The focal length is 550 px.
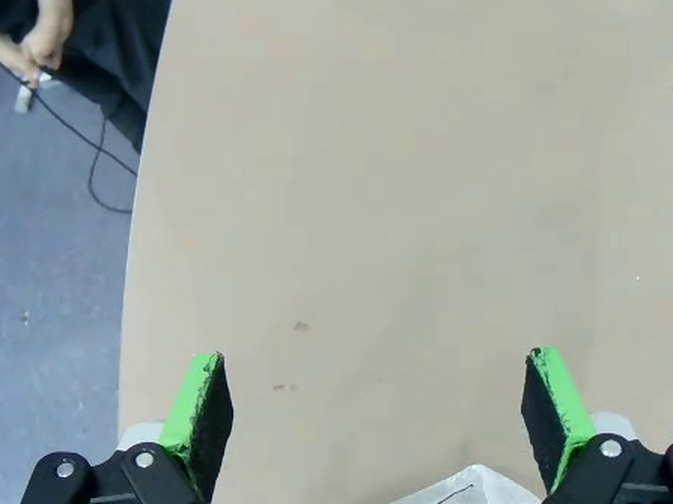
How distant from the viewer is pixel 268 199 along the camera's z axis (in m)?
0.509

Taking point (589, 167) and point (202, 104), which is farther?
point (202, 104)

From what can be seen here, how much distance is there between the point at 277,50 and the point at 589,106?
0.319 meters

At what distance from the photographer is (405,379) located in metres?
0.449

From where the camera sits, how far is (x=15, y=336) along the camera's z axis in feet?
5.287

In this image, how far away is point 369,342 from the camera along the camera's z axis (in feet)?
1.518

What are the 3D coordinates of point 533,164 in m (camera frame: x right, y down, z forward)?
(0.176, -0.078, 0.461)

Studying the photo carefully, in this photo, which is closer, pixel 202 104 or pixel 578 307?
pixel 578 307

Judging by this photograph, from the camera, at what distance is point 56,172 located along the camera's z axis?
1.699 meters

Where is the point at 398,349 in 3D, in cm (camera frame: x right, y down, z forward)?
(5.2, 8.3, 45.6)

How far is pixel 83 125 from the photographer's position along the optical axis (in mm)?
1711

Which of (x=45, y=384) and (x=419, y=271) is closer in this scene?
(x=419, y=271)

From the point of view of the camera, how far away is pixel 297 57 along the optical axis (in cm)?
53.6

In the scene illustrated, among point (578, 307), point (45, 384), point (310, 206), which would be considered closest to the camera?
point (578, 307)

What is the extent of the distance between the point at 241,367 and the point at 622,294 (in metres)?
0.343

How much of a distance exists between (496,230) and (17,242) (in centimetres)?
175.4

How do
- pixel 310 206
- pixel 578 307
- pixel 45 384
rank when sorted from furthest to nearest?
pixel 45 384
pixel 310 206
pixel 578 307

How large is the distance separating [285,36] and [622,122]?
352 millimetres

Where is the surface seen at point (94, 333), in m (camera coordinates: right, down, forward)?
(-0.740, 0.248, 1.541)

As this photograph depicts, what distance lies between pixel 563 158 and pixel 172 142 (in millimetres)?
389

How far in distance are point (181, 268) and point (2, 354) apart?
5.002ft

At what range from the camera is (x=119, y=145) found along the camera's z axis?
1654 millimetres

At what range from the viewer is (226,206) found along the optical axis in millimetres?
518
